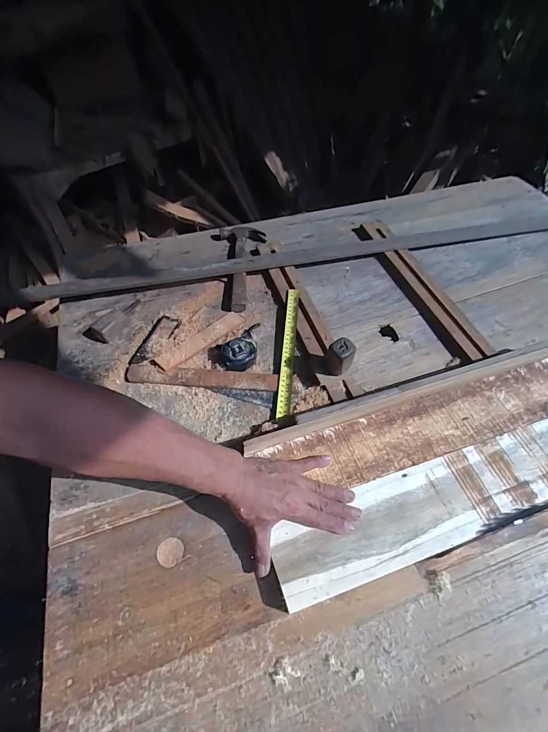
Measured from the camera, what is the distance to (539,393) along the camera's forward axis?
1.900ft

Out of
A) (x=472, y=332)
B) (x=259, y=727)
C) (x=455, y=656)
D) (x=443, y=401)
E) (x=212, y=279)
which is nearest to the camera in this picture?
(x=259, y=727)

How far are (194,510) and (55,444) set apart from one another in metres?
0.254

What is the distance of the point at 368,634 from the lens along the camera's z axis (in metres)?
0.415

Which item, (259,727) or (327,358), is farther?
(327,358)

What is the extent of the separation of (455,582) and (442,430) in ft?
0.664

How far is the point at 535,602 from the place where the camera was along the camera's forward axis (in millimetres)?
439

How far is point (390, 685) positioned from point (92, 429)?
43.0cm

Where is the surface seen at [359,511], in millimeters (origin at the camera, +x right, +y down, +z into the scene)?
(113, 191, 453)

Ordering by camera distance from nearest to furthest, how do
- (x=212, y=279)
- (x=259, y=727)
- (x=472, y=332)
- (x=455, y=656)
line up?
1. (x=259, y=727)
2. (x=455, y=656)
3. (x=472, y=332)
4. (x=212, y=279)

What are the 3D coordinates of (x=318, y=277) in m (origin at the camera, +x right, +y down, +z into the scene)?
(0.100, -0.199, 0.775)

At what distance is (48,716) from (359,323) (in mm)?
703

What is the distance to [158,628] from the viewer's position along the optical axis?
1.361 feet

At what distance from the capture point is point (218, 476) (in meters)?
0.395

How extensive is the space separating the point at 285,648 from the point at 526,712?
0.891 ft

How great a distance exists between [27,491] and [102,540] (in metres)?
0.831

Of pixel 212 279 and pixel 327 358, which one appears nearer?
pixel 327 358

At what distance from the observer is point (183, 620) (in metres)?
0.420

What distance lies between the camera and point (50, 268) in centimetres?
171.0

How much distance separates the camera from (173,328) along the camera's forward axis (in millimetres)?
676

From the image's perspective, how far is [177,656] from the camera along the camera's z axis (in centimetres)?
40.0

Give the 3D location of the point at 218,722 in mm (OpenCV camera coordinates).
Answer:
(-59, 382, 370)

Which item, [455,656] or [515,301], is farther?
[515,301]
